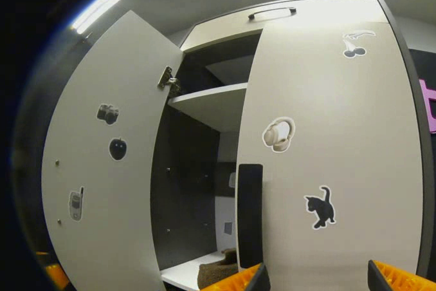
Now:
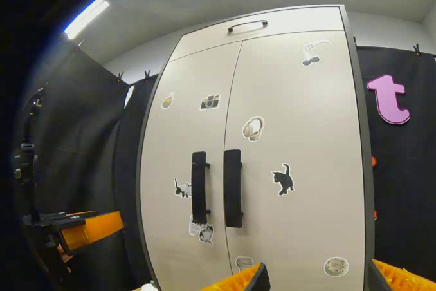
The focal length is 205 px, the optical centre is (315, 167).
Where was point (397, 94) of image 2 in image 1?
[431, 100]
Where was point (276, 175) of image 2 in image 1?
[311, 201]
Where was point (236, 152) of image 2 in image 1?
[257, 168]
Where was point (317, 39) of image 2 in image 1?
[359, 29]
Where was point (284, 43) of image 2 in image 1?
[320, 32]
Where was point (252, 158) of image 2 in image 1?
[277, 175]
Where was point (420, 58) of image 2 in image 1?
out of view
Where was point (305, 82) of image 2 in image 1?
[350, 78]
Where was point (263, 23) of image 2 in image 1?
[291, 10]
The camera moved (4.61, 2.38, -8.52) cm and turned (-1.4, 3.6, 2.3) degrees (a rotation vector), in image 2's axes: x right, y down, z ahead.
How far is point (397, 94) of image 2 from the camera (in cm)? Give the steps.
In image 1: (431, 100)
Lens distortion: too large to triangulate
Depth: about 79.9 cm
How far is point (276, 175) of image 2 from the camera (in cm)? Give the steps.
In image 1: (311, 201)
Lens distortion: too large to triangulate
Depth: about 33.8 cm
